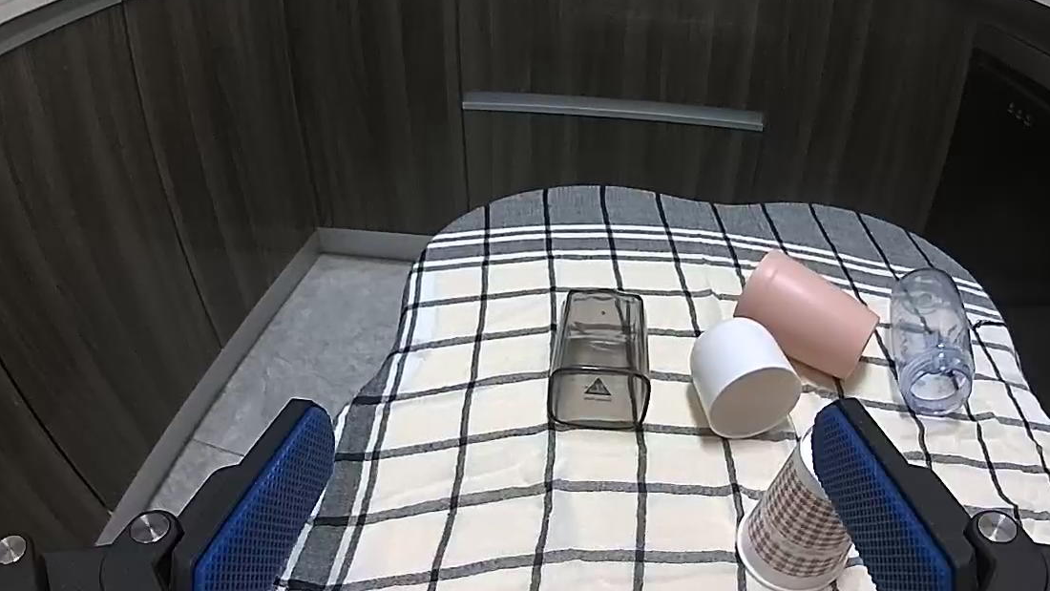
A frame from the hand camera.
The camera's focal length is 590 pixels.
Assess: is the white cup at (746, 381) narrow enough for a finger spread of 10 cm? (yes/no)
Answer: yes
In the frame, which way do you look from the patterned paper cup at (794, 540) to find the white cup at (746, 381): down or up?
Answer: up
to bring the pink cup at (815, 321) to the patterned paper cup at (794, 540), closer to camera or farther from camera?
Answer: closer
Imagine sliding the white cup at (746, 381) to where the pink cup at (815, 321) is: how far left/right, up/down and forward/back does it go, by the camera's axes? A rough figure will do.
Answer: right by 7 cm, up by 3 cm, forward by 6 cm
